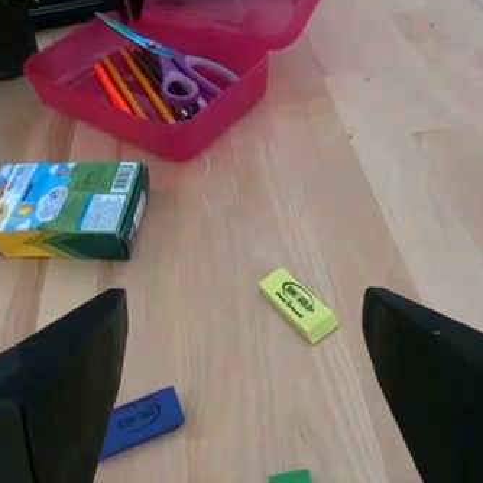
A box must be placed so both the yellow eraser at (304, 310) and the blue eraser at (146, 418) are to its right in the image. Which one should it sit just beside, the yellow eraser at (304, 310) or the blue eraser at (146, 418)?
The blue eraser.
Suppose a robot must pull the blue eraser at (146, 418), not push it, so it ends up further off-centre in the image. Which side of the blue eraser at (146, 418) should the gripper hold, right or left?
Left.
Held up as a printed transparency and seen from its printed side, which side of the scissors at (188, 87) would the yellow eraser at (304, 310) be on, left or right?
Right.
With +z pointing forward from the camera, does the yellow eraser at (304, 310) have the lesser z coordinate compared with the scissors at (188, 87)?
Yes.
Suppose the blue eraser at (146, 418) and the scissors at (188, 87) were aligned directly in front of the lens, one behind the other. Which would be hidden, the scissors at (188, 87) or the blue eraser at (146, 418)?
The scissors.
